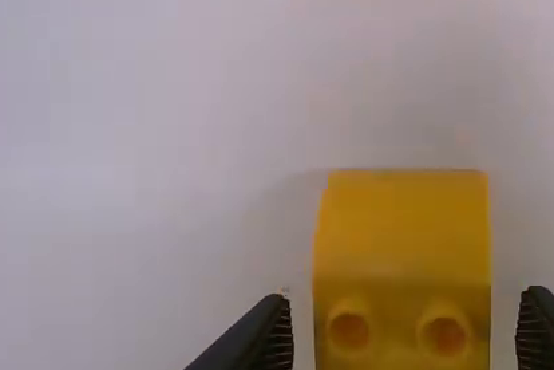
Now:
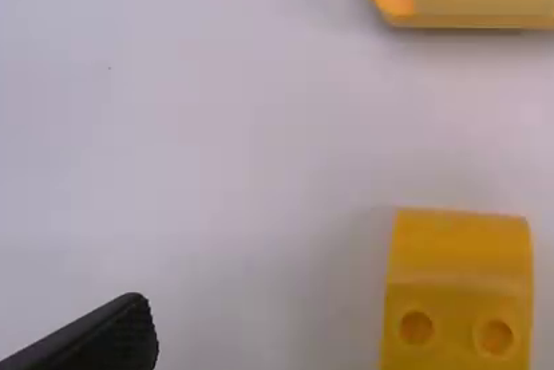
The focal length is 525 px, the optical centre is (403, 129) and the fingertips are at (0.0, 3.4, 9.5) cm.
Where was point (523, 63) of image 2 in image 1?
out of view
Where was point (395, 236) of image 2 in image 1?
[321, 219]
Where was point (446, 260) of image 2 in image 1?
[381, 247]
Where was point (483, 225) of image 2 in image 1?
[429, 192]
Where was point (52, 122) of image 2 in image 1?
out of view
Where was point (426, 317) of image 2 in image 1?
[361, 317]
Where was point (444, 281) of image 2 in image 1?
[380, 274]
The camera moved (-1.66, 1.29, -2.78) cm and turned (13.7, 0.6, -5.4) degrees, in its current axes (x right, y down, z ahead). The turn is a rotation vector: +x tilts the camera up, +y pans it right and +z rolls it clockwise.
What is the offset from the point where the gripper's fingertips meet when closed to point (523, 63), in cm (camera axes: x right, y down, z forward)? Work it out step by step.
In image 1: out of view, so can't triangulate
Estimated depth ≈ 13.5 cm
Right of the camera = (x − centre x) × depth / focal length = (523 − 403) × 13.5 / 525 = 3.1 cm
Down from the camera = (y − centre y) × depth / focal length = (63 − 129) × 13.5 / 525 = -1.7 cm
Offset = (right, down, depth) − fingertips = (3.1, -1.7, 13.5) − (0.0, 3.4, 9.5) = (3.1, -5.1, 4.0) cm
Between the fingers? no
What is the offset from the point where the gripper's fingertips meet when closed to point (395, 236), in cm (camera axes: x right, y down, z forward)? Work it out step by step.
In image 1: (321, 219)
Lens distortion: small
Corrected for the turn = (321, 219) rotated by (-13.7, -0.6, 5.4) degrees = (294, 347)
Parallax in y = 347 − 236 = 111 px
Pixels from centre = 347 − 129 = 218 px
Depth = (focal length × move down − pixels from centre × move ahead) / parallax = (525 × 1.29 − 218 × (-2.78)) / 111 = (677.25 − (-606.04)) / 111 = 1283.29 / 111 = 11.6 cm
Right of the camera = (x − centre x) × depth / focal length = (395 − 403) × 11.6 / 525 = -0.2 cm
Down from the camera = (y − centre y) × depth / focal length = (236 − 129) × 11.6 / 525 = 2.4 cm
Offset = (right, down, depth) − fingertips = (-0.2, 2.4, 11.6) − (0.0, 3.4, 9.5) = (-0.2, -1.0, 2.1) cm
Between the fingers? no
